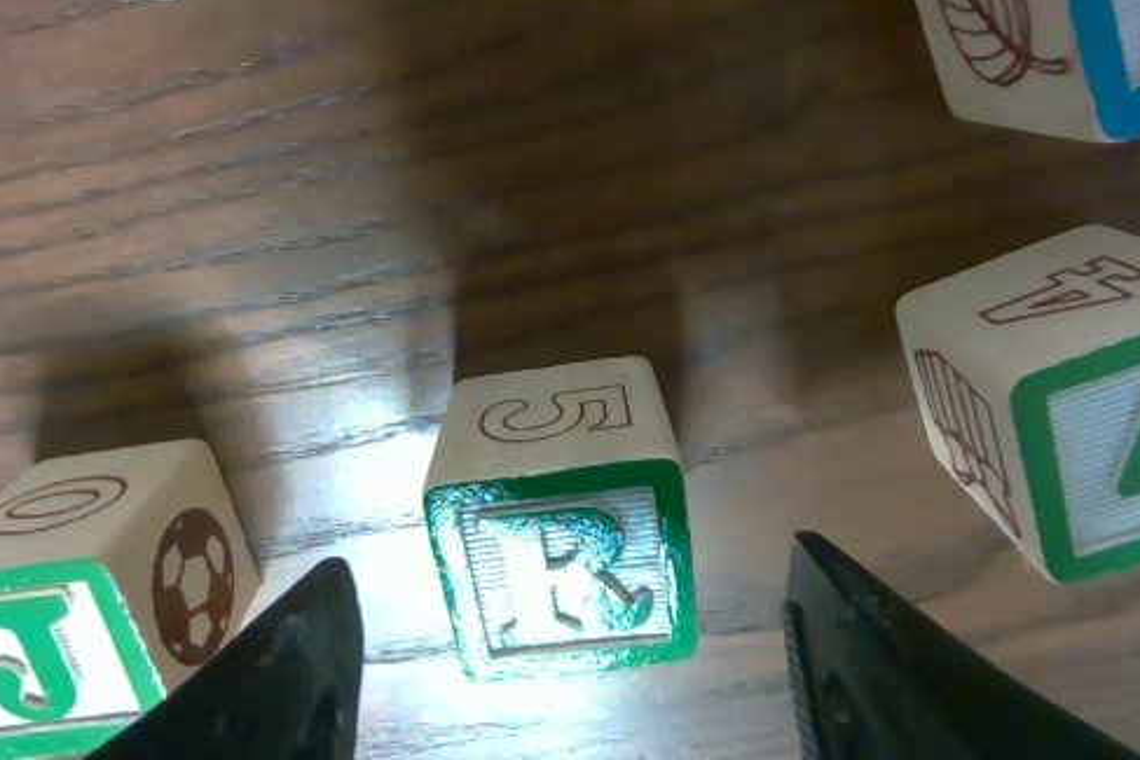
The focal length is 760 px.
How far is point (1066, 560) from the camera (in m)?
0.088
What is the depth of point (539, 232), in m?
0.107
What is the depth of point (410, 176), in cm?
10.4
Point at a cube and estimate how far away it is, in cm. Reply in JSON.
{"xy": [555, 515], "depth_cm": 8.8}
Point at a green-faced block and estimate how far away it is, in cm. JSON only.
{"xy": [1103, 349], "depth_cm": 8.0}
